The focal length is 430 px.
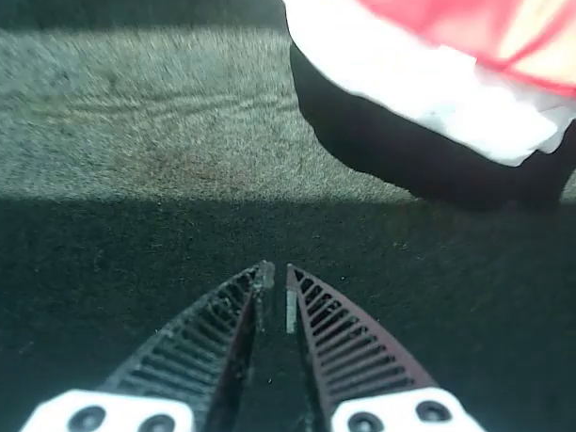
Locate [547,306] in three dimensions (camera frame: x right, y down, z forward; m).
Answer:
(0.150, 0.052, 0.250)

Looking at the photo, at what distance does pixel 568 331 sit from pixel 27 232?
1.050 ft

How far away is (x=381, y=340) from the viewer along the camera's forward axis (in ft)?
0.32

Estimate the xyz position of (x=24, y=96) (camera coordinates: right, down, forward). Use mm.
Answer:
(-153, -70, 248)

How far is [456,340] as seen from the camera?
0.25 m

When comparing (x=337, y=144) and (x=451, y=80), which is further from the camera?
(x=337, y=144)

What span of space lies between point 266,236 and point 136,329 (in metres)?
0.09

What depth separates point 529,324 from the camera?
0.823ft

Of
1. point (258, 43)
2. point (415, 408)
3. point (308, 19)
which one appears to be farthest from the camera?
point (258, 43)

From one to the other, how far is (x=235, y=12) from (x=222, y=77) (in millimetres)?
38

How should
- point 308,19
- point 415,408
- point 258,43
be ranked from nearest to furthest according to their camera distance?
point 415,408 → point 308,19 → point 258,43

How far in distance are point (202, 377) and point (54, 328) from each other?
20.7 cm

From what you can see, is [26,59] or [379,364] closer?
[379,364]

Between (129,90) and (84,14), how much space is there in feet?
0.17

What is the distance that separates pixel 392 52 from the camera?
17.1 cm

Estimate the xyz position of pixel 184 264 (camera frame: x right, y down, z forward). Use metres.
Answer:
(-0.060, 0.029, 0.250)

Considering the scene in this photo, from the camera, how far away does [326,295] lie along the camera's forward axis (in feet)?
0.39

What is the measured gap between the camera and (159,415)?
7.4 centimetres

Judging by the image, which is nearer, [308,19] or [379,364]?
[379,364]

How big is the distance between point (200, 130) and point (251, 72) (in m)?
0.04

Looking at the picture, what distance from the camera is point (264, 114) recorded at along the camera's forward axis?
24.7cm

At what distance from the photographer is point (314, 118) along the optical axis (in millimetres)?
247

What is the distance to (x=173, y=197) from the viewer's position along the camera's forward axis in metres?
0.25
